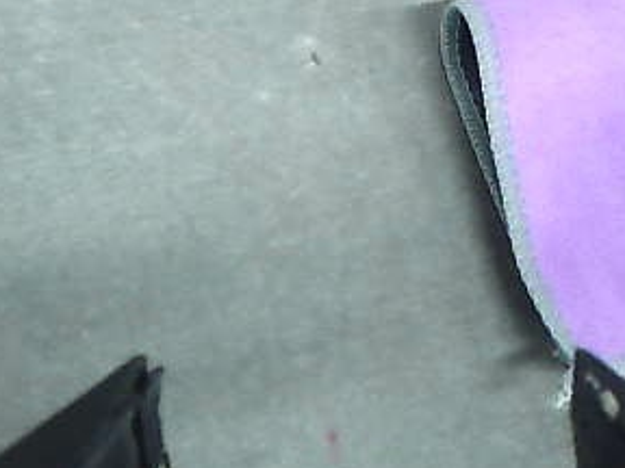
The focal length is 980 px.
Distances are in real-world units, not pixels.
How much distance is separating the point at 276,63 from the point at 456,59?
5.8cm

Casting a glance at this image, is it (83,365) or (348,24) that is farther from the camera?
(348,24)

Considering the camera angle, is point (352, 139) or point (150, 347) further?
point (352, 139)

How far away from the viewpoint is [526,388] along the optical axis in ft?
0.937

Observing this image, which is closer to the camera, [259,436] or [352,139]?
[259,436]

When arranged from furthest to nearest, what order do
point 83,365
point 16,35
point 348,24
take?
point 348,24 → point 16,35 → point 83,365

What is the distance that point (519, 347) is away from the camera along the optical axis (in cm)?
28.9

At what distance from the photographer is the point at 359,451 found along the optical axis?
0.891 feet

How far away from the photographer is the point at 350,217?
0.290 metres

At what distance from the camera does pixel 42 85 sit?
0.283 meters

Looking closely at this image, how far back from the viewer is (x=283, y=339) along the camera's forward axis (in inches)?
10.87

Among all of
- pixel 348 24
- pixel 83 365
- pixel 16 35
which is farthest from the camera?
pixel 348 24

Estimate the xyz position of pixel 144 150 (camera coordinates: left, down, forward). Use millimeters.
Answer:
(48, -24, 283)

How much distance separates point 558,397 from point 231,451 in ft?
0.312

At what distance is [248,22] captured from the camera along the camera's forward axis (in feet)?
0.988

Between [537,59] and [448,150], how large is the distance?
3.9cm

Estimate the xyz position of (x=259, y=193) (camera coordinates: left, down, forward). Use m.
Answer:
(0.015, -0.012, 0.286)

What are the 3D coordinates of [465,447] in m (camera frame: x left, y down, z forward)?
(-0.043, 0.059, 0.278)

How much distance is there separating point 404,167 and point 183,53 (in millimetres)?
75

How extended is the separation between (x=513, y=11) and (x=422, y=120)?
0.144 feet

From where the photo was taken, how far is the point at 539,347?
29.0cm

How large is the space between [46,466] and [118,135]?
192 mm

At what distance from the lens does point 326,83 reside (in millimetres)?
301
